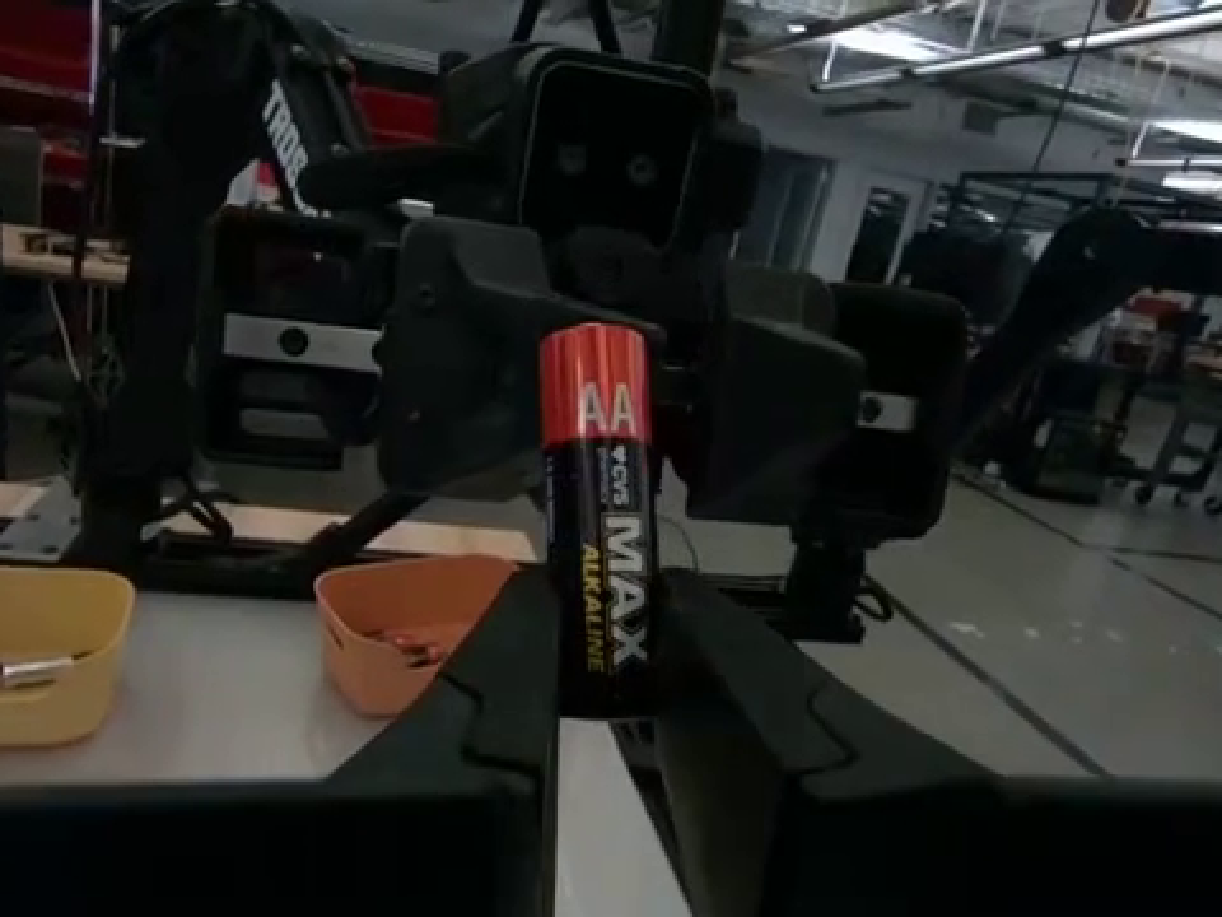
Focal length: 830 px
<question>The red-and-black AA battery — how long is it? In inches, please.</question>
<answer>Approx. 2.0 inches</answer>
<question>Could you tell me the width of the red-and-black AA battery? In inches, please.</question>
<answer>Approx. 0.5 inches</answer>
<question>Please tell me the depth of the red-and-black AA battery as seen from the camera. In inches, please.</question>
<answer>Approx. 4.1 inches</answer>
